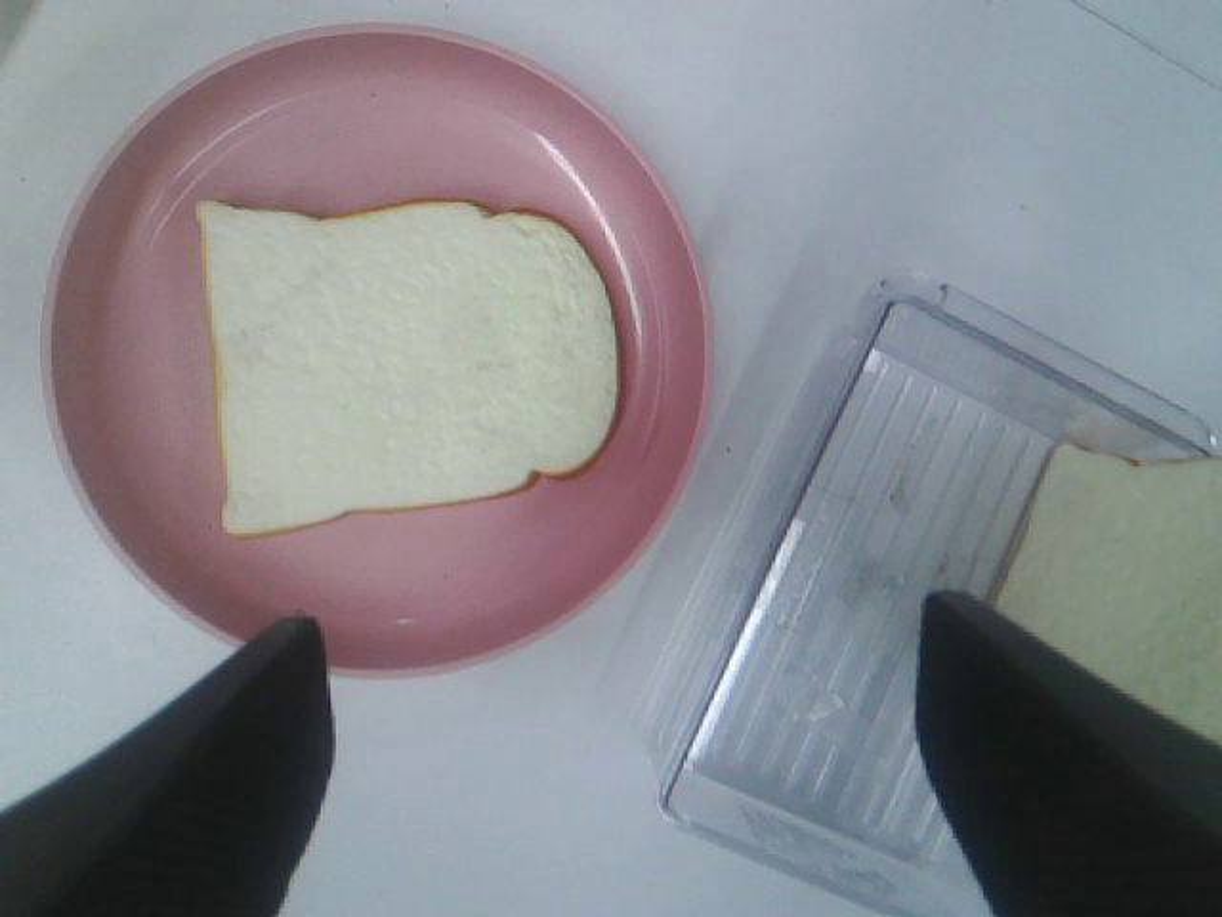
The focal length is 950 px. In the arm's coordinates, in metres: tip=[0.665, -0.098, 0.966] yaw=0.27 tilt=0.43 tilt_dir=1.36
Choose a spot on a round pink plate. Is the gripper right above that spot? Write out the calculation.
Round pink plate: at (117, 247)
Spot straight below the gripper: (469, 525)
Error right in the picture ≈ -0.109 m
Error up in the picture ≈ 0.089 m
Picture right, in the arm's axes = (cos(yaw), sin(yaw)) = (cos(0.27), sin(0.27)) = (0.964, 0.267)
Picture up, in the arm's axes = (-sin(yaw), cos(yaw)) = (-0.267, 0.964)
Move = error right × picture right + error up × picture up = -0.109 × (0.964, 0.267) + 0.089 × (-0.267, 0.964) = (-0.129, 0.057) m
New position = tip + move = (0.665, -0.098) + (-0.129, 0.057) = (0.536, -0.041) m
Length of the move = √((-0.129)² + 0.057²) = 0.141 m
Lined up (within 0.02 m)? 0.141 ≥ 0.02, so no
